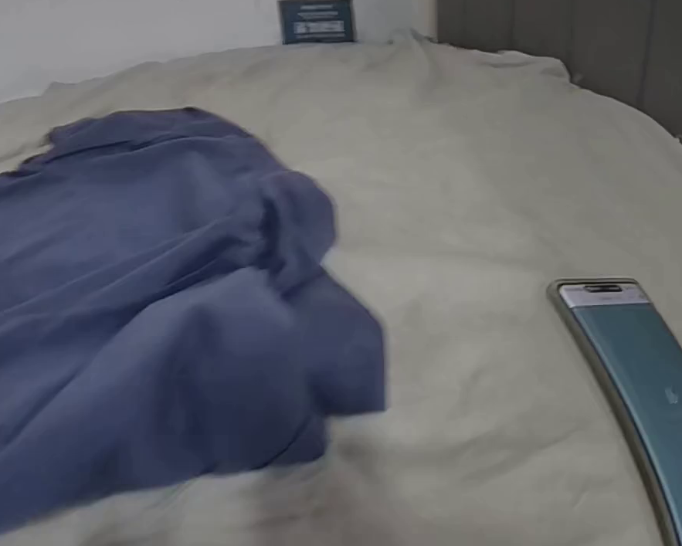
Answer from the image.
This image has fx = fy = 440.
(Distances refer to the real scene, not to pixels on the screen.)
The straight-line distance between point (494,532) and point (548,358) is ten centimetres.
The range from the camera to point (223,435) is fourteen centimetres.
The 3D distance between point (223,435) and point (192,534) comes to four centimetres.
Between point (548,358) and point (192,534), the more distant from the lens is point (548,358).
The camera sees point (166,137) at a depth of thirty-four centimetres.
